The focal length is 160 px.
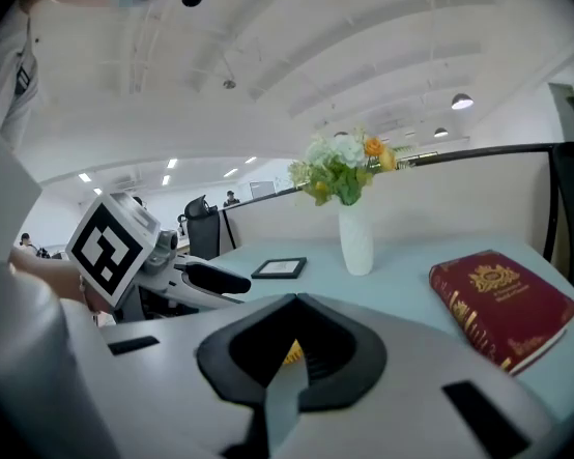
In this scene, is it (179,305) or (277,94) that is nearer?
(179,305)

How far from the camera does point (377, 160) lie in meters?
0.243

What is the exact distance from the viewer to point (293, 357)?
0.184 metres

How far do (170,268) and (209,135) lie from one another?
3.425 m

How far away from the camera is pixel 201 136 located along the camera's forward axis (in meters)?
2.515

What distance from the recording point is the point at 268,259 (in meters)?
0.587

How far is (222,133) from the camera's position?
2.802 meters

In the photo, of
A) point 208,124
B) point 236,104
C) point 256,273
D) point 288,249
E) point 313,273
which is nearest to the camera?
point 313,273

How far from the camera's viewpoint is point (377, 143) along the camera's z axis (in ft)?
0.755

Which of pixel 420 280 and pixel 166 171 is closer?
pixel 420 280

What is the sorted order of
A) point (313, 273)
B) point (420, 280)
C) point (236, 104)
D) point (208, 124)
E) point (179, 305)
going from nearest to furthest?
point (179, 305) → point (420, 280) → point (313, 273) → point (208, 124) → point (236, 104)

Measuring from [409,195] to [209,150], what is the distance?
3272 mm

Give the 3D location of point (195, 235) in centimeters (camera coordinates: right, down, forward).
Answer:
(-80.2, 6.1, 128.0)

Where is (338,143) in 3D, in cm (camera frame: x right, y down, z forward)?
(8.9, -15.1, 24.4)

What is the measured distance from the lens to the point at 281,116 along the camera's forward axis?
3.875 m

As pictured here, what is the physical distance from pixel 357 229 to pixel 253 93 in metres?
4.314

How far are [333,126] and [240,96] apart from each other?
3112 millimetres

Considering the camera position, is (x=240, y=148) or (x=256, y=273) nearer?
(x=256, y=273)

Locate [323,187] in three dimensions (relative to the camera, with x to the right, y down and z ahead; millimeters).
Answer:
(73, -85, 300)

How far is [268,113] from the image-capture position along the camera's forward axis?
11.756ft

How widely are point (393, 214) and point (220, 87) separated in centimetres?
384.8

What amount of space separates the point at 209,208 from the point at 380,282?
1.223m

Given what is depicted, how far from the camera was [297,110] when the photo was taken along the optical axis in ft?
12.726
